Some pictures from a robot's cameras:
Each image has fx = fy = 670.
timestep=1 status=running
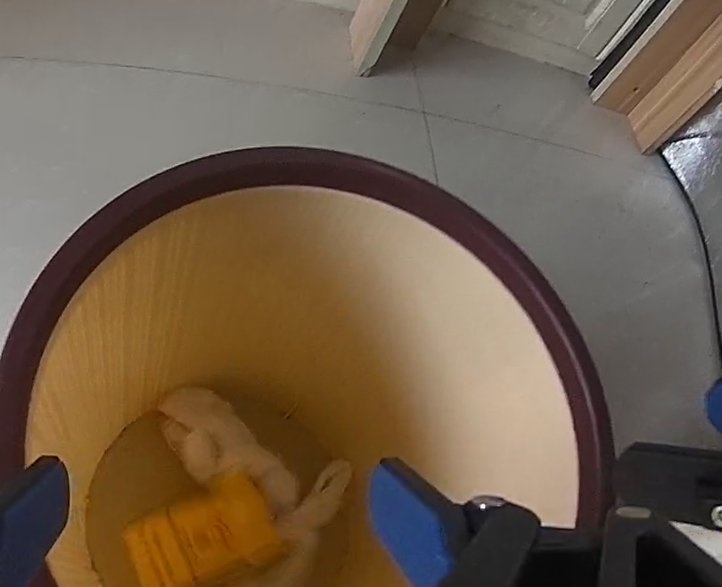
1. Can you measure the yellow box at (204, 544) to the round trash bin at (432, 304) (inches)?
about 8.1 in
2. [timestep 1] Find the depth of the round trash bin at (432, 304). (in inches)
about 13.4 in
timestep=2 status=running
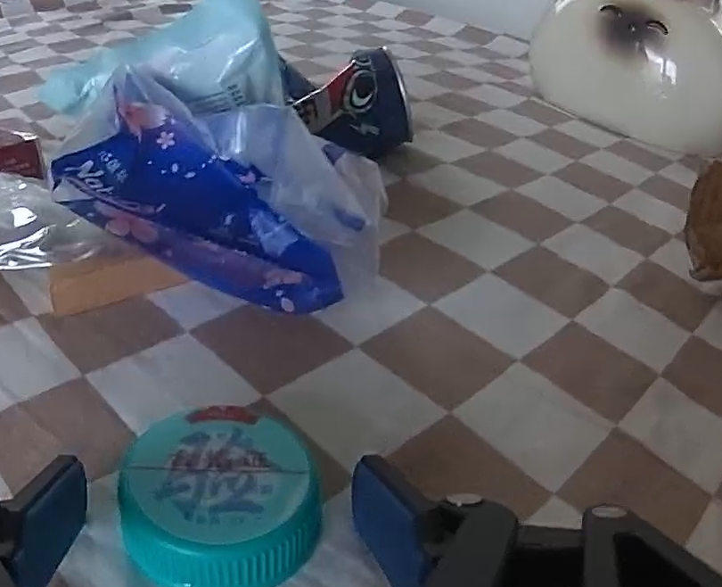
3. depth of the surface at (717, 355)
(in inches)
about 9.1 in
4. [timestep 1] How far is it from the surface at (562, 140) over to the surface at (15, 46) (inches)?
about 36.9 in
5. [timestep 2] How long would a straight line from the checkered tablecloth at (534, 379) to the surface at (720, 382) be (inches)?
about 3.1 in
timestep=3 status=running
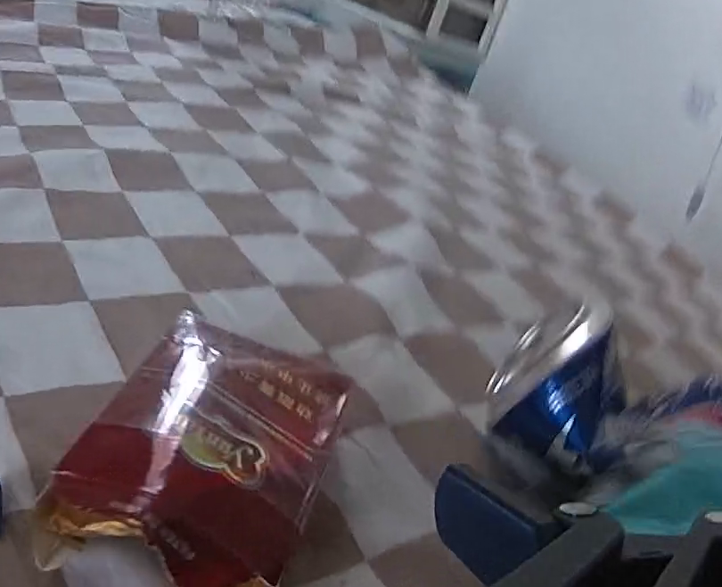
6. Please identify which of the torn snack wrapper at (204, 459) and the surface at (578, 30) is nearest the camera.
the torn snack wrapper at (204, 459)
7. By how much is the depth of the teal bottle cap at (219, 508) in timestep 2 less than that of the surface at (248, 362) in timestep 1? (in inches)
11.7 in
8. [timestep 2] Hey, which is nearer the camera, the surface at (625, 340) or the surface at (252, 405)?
the surface at (252, 405)
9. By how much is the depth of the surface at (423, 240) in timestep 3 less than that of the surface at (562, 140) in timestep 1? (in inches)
32.1 in
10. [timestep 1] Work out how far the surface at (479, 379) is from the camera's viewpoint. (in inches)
about 13.4 in
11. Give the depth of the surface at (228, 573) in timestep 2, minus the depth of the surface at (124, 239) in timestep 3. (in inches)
-4.7 in
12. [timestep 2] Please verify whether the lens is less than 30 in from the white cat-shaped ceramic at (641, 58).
yes
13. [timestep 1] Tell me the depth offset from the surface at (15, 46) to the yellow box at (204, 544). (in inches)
about -17.7 in
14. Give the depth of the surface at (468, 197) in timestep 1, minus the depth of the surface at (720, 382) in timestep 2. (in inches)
31.3 in
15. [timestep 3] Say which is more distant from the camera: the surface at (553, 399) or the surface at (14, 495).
the surface at (553, 399)
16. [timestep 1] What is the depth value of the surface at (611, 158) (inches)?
about 47.5 in
